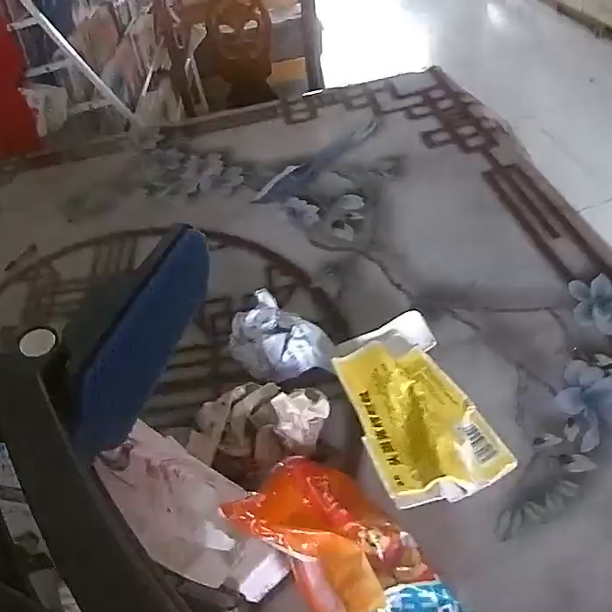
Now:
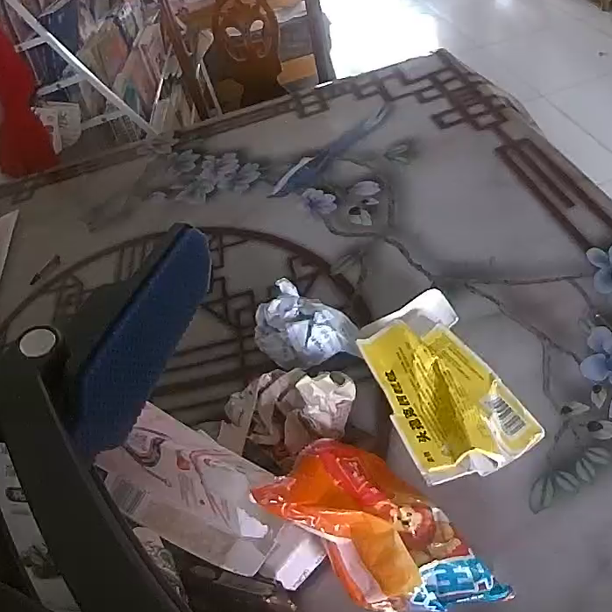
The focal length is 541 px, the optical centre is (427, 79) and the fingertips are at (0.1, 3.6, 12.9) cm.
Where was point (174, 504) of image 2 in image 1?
[142, 512]
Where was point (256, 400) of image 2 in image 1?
[228, 411]
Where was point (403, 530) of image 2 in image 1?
[370, 553]
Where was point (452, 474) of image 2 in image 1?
[422, 499]
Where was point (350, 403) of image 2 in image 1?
[322, 421]
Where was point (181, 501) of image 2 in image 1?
[149, 509]
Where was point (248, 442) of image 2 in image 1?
[218, 452]
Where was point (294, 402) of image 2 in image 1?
[267, 417]
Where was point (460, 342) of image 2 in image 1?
[436, 366]
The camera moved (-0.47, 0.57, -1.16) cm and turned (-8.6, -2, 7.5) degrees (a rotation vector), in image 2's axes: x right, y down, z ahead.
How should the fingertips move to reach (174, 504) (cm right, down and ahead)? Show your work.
Same point in image 1: (142, 512)
Lens distortion: too large to triangulate
Depth by eye ≈ 18.8 cm
Right of the camera ≈ -12.9 cm
Down from the camera ≈ 21.8 cm
Offset = (right, down, depth) - fingertips = (-12.9, 21.8, 18.8) - (0.1, 3.6, 12.9) = (-13.0, 18.2, 5.9) cm
Between the fingers? no
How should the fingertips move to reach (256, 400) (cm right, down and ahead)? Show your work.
Same point in image 1: (228, 411)
Lens distortion: too large to triangulate
Depth by eye ≈ 26.4 cm
Right of the camera ≈ -10.0 cm
Down from the camera ≈ 18.8 cm
Offset = (right, down, depth) - fingertips = (-10.0, 18.8, 26.4) - (0.1, 3.6, 12.9) = (-10.1, 15.2, 13.5) cm
Between the fingers? no
